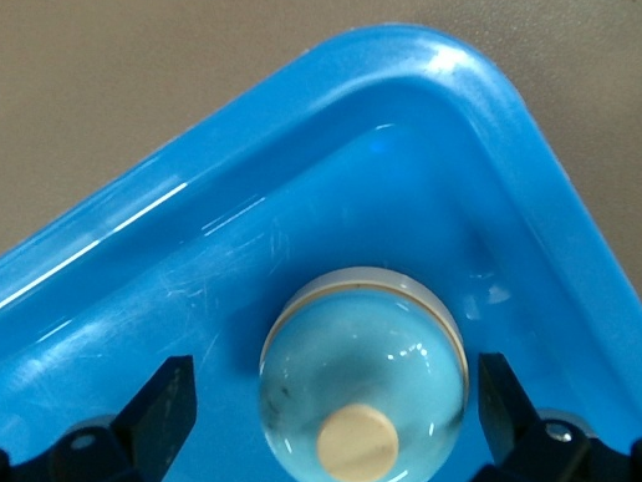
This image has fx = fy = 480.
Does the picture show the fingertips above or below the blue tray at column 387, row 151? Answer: Below.
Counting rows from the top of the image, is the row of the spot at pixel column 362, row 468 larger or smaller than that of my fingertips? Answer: Larger.
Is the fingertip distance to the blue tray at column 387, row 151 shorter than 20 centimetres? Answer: Yes.
